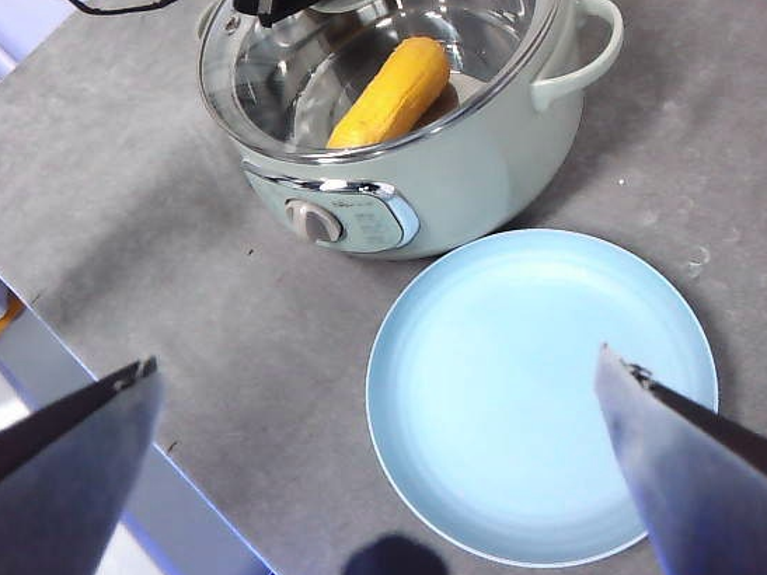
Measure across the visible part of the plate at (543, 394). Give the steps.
Real span ≈ 20.0 cm
Opposite edges: (450, 540), (618, 245)
Span in pixels = √((618 - 450)² + (540 - 245)²) = 339 px
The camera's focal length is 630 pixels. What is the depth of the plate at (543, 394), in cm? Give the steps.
Depth = focal length × real span / span in pixels = 630 × 20.0 / 339 = 37.2 cm
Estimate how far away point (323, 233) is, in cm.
40.4
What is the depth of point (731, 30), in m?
0.472
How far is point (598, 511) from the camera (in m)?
0.341
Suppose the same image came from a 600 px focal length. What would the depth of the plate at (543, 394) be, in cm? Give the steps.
Depth = focal length × real span / span in pixels = 600 × 20.0 / 339 = 35.4 cm
